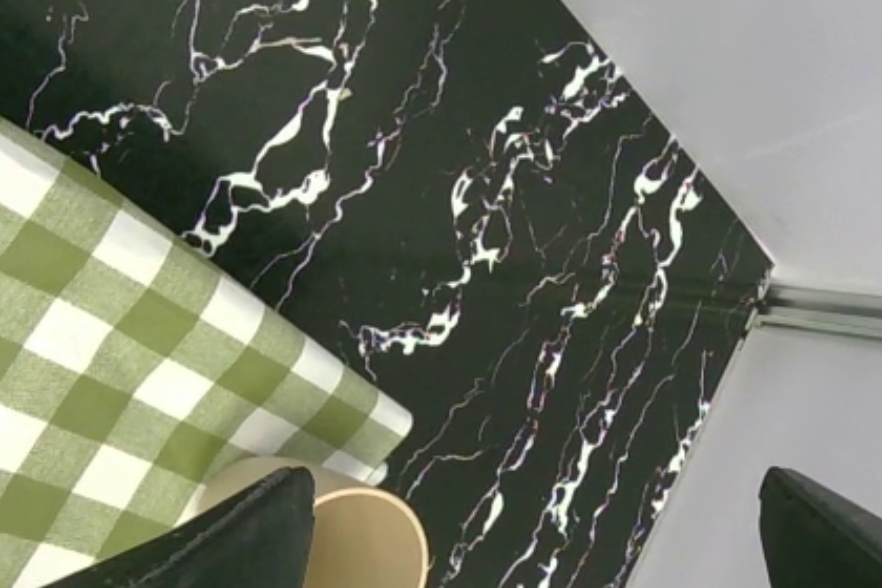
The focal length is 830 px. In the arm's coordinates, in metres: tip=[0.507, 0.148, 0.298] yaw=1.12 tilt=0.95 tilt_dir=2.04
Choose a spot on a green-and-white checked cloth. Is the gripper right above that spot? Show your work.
Green-and-white checked cloth: pixel (64, 366)
Going straight down, the gripper lands at: (132, 344)
Error right in the picture ≈ -0.026 m
Error up in the picture ≈ -0.007 m
Picture right, in the arm's axes = (cos(yaw), sin(yaw)) = (cos(1.12), sin(1.12)) = (0.436, 0.900)
Picture up, in the arm's axes = (-sin(yaw), cos(yaw)) = (-0.900, 0.436)
Move = error right × picture right + error up × picture up = -0.026 × (0.436, 0.900) + (-0.007) × (-0.900, 0.436) = (-0.005, -0.026) m
New position = tip + move = (0.507, 0.148) + (-0.005, -0.026) = (0.502, 0.122) m
Distance to move = √((-0.005)² + (-0.026)²) = 0.026 m
Lined up (within 0.02 m)? 0.026 ≥ 0.02, so no
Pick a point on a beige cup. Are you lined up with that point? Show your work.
Beige cup: pixel (362, 586)
Going straight down, the gripper lands at: (132, 344)
Error right in the picture ≈ 0.071 m
Error up in the picture ≈ -0.110 m
Picture right, in the arm's axes = (cos(yaw), sin(yaw)) = (cos(1.12), sin(1.12)) = (0.436, 0.900)
Picture up, in the arm's axes = (-sin(yaw), cos(yaw)) = (-0.900, 0.436)
Move = error right × picture right + error up × picture up = 0.071 × (0.436, 0.900) + (-0.110) × (-0.900, 0.436) = (0.130, 0.016) m
New position = tip + move = (0.507, 0.148) + (0.130, 0.016) = (0.637, 0.164) m
Distance to move = √(0.130² + 0.016²) = 0.131 m
Lined up (within 0.02 m)? 0.131 ≥ 0.02, so no
